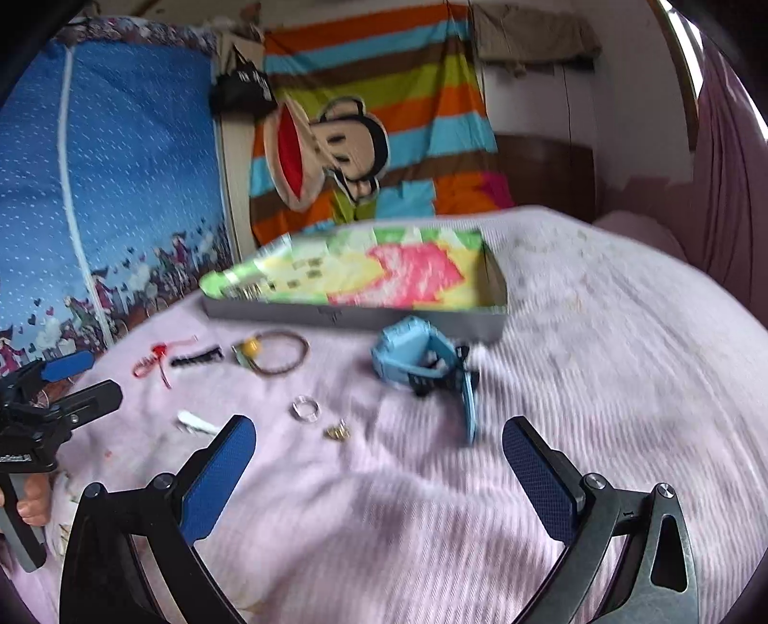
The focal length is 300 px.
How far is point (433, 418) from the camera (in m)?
0.195
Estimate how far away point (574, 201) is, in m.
1.282
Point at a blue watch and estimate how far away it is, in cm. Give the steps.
Position in the image: (406, 345)
Endpoints: (420, 396), (457, 346)
Span in pixels = √((457 − 420)² + (396 − 346)²) = 62 px
True span ≈ 4.7 cm
Depth = focal length × true span ÷ span in pixels = 300 × 4.7 ÷ 62 = 22.7 cm
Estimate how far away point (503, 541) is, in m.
0.107
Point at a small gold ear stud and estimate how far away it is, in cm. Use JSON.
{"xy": [337, 432], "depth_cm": 19.8}
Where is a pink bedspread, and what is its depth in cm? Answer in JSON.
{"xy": [630, 360], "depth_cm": 16.9}
